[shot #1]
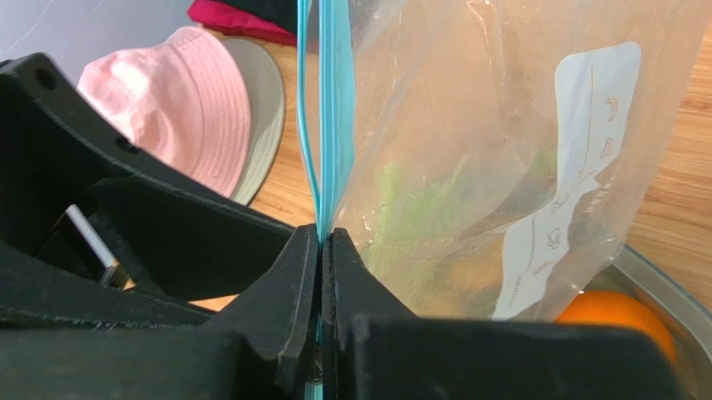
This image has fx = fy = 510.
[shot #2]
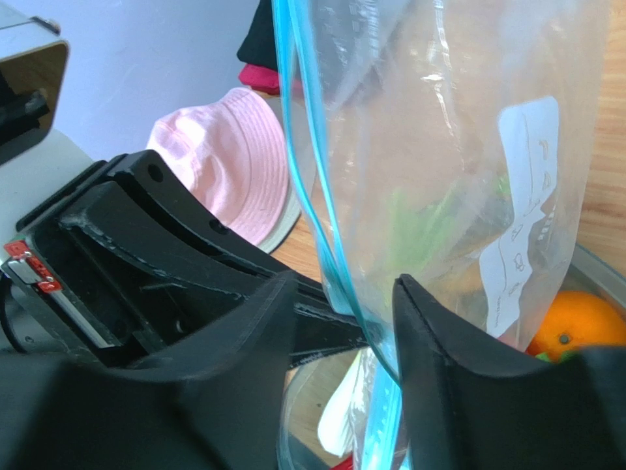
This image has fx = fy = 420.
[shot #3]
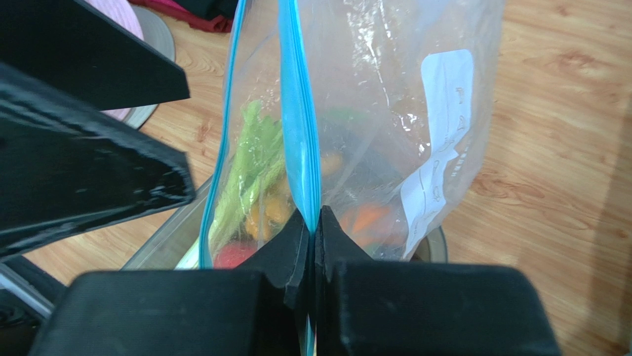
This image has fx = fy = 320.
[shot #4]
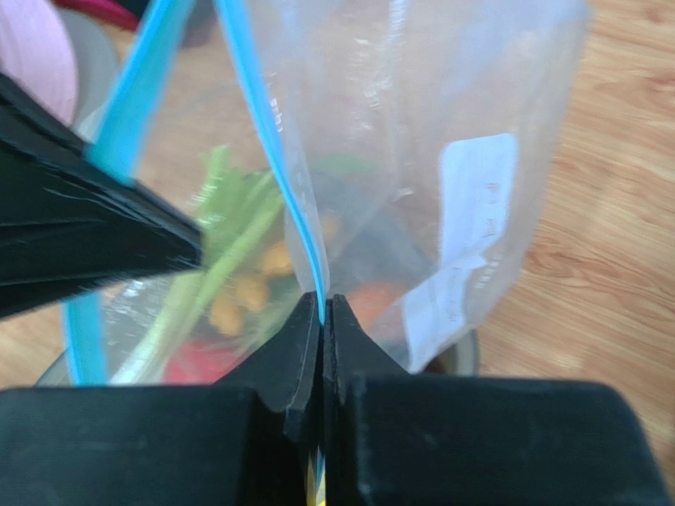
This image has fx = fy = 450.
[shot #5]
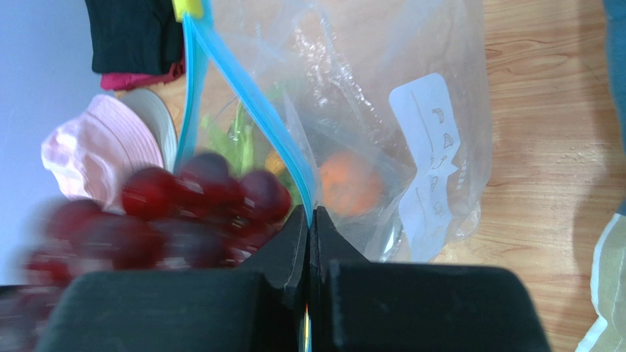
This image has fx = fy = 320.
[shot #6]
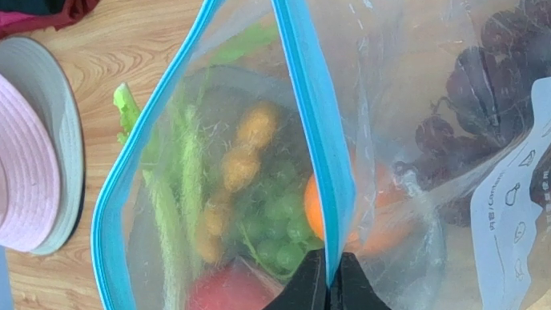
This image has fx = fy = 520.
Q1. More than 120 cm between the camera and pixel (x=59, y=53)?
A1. No

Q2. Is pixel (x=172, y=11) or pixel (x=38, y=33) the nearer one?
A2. Pixel (x=172, y=11)

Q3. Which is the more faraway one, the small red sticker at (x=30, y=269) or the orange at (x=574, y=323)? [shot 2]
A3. The orange

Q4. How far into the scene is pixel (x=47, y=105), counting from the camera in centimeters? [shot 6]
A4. Roughly 62.3 cm

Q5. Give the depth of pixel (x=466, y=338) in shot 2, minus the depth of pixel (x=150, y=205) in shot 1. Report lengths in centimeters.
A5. -7.8 cm

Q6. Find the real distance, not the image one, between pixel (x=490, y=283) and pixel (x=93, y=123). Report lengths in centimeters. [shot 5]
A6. Roughly 66.4 cm

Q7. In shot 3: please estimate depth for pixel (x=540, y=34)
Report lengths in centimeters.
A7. Roughly 40.0 cm

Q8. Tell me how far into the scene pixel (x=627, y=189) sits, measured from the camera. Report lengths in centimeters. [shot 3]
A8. Roughly 34.5 cm

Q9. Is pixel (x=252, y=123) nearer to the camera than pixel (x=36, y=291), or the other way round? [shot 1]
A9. Pixel (x=36, y=291)

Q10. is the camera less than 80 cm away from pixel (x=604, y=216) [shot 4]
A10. Yes

